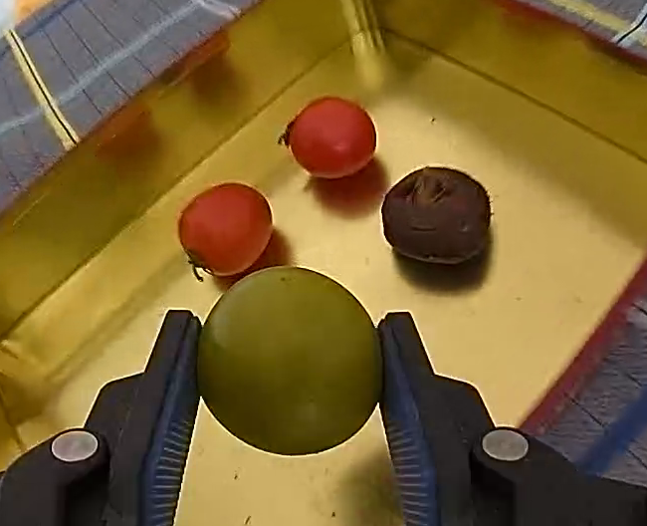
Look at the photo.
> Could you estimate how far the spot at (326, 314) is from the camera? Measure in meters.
0.107 metres
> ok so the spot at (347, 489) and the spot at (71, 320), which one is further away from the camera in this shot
the spot at (71, 320)
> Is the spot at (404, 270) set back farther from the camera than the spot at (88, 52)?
no
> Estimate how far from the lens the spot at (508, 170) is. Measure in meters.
0.216 metres
